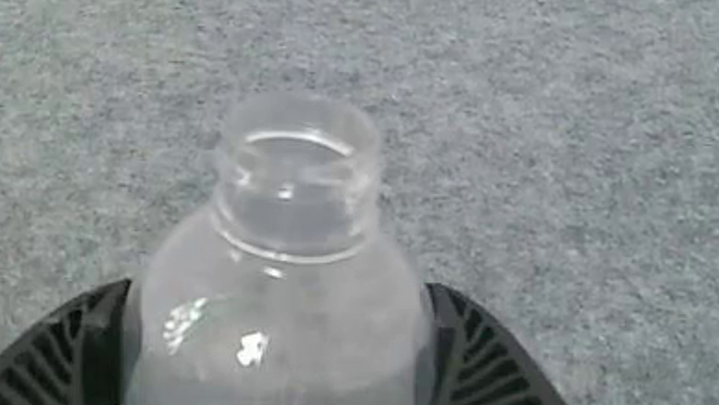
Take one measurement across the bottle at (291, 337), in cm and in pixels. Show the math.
Physical span: about 4.2 cm
Endpoints: (124, 334), (432, 341)
Span in the image = sqrt((432 - 124)^2 + (341 - 334)^2) = 308 px
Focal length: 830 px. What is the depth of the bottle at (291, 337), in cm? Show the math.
Distance = focal length * physical span / span in the image = 830 * 4.2 / 308 = 11.3 cm
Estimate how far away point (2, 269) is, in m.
0.297
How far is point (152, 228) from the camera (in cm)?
31.0
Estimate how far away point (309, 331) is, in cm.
10.5
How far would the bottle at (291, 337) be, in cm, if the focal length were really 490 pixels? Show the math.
Distance = focal length * physical span / span in the image = 490 * 4.2 / 308 = 6.7 cm
